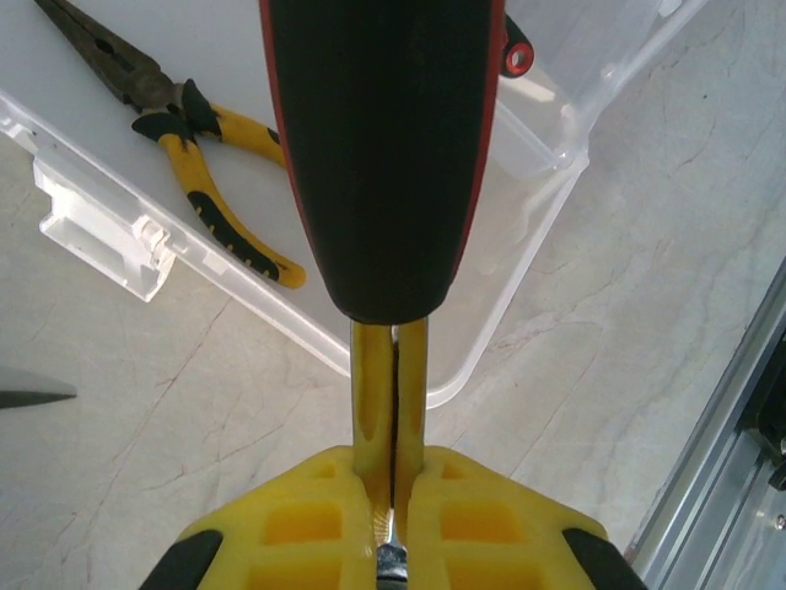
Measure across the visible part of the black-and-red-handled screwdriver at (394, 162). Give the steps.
Physical span ≈ 2.1 cm
Edge pixels: (287, 162), (484, 162)
Span in pixels = 484 - 287 = 197 px
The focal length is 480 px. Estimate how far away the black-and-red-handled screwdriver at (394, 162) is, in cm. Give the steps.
Distance = focal length · physical span / span in pixels = 480 · 2.1 / 197 = 5.1 cm
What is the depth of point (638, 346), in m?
0.30
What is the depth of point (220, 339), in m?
0.21
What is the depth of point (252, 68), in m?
0.23
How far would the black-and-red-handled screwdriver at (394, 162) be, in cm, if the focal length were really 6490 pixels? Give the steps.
Distance = focal length · physical span / span in pixels = 6490 · 2.1 / 197 = 69.2 cm
